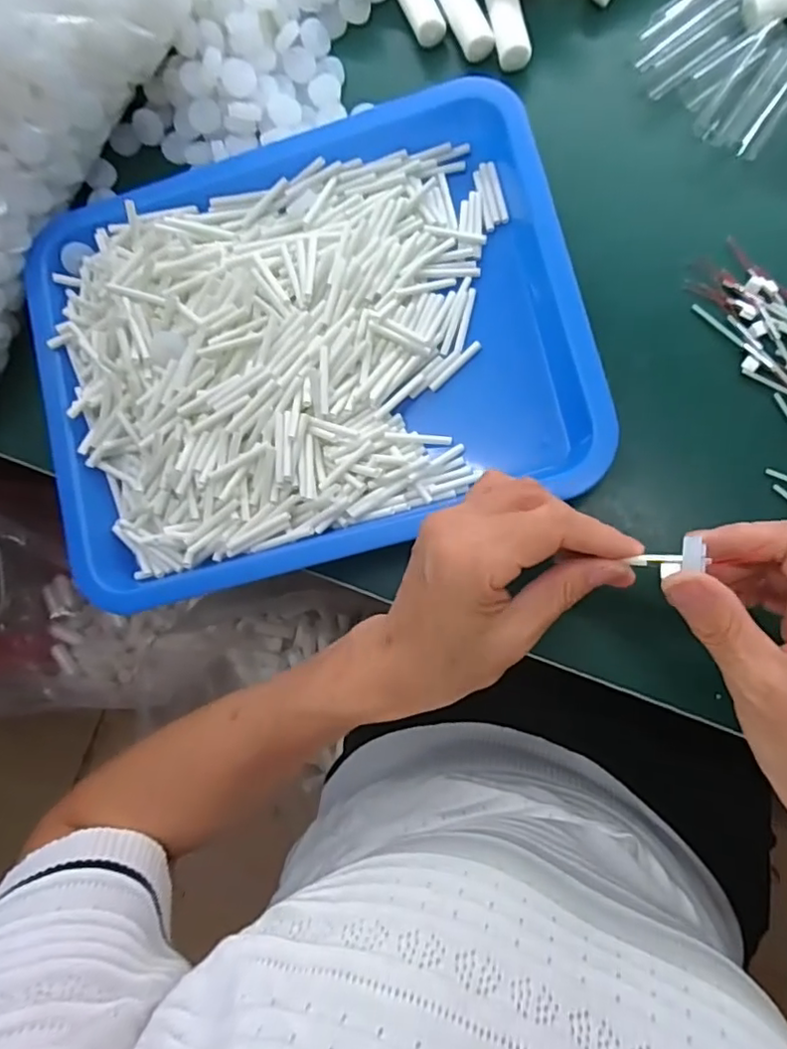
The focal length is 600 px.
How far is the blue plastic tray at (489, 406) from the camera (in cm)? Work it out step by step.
Endpoints: (46, 418), (576, 274)
True span: about 33.3 cm
Span in pixels = sqrt((576 - 46)^2 + (418 - 274)^2) = 549 px
Depth = focal length * true span / span in pixels = 600 * 33.3 / 549 = 36.4 cm
